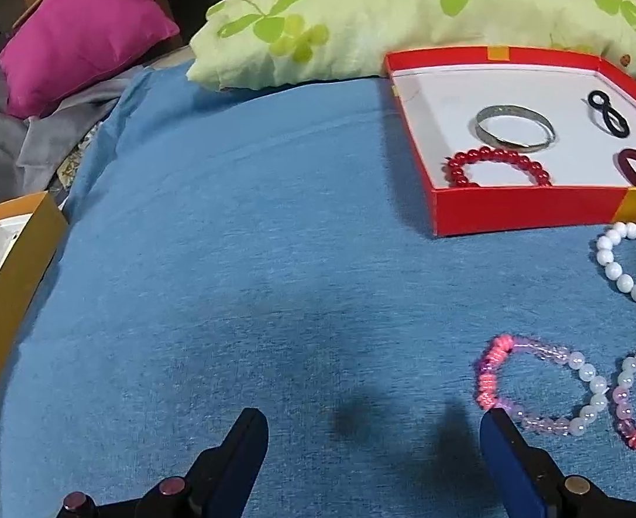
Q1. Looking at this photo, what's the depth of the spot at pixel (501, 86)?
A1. 289 millimeters

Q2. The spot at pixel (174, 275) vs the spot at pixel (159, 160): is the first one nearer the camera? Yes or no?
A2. Yes

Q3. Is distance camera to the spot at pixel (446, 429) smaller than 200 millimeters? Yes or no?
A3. Yes

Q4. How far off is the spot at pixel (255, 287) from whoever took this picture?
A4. 198 millimeters

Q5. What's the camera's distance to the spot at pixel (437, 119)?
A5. 265 millimeters

